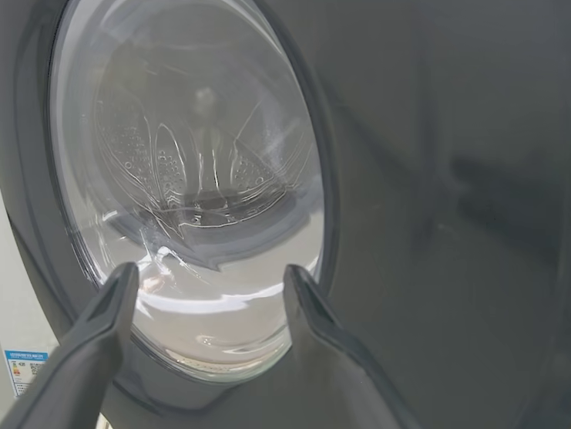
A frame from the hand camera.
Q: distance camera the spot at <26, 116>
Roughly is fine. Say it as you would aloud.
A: Thirteen inches
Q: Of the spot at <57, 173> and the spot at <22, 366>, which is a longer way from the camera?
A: The spot at <22, 366>
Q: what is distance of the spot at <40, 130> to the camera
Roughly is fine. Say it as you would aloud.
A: Fourteen inches
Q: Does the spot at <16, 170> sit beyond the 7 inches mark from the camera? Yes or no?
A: Yes
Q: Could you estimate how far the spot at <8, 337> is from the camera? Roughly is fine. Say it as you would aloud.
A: Eighteen inches
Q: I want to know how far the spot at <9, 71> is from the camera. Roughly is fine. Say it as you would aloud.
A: Twelve inches
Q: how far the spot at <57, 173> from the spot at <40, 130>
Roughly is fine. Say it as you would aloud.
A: Two inches
